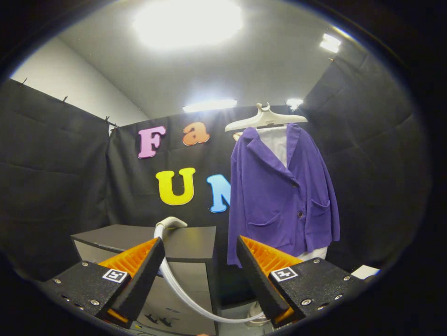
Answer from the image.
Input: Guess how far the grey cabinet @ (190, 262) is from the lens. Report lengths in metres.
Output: I'd say 0.302 metres.
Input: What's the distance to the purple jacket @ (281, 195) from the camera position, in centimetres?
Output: Around 51.7 centimetres.
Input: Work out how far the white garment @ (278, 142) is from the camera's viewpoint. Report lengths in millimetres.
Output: It's 584 millimetres away.
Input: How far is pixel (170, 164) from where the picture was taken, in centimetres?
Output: About 118.2 centimetres from the camera.
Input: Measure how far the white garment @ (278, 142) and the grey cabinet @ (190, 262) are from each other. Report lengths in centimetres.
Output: approx 56.1 centimetres
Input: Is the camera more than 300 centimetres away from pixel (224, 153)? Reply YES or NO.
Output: NO.
